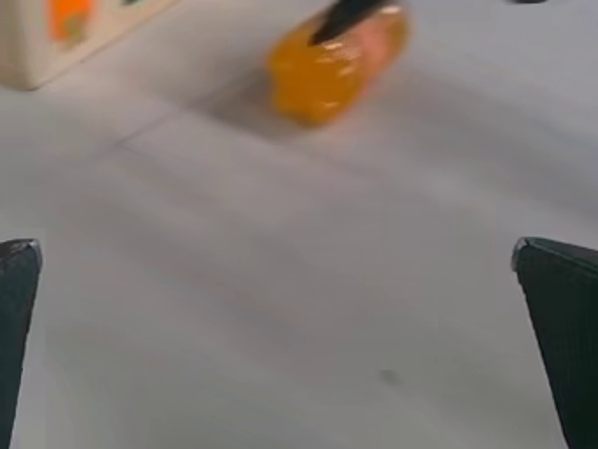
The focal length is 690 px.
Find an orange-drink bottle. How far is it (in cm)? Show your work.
Location: (321, 79)
Opposite edges: (304, 23), (368, 86)
Size in the image = sqrt((368 - 304)^2 + (86 - 23)^2) = 90 px
Real size: about 4.9 cm
Distance from the camera = focal length * real size / size in the image = 690 * 4.9 / 90 = 37.6 cm
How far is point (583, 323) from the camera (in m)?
0.083
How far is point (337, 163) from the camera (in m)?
0.359
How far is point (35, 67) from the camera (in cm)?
41.4
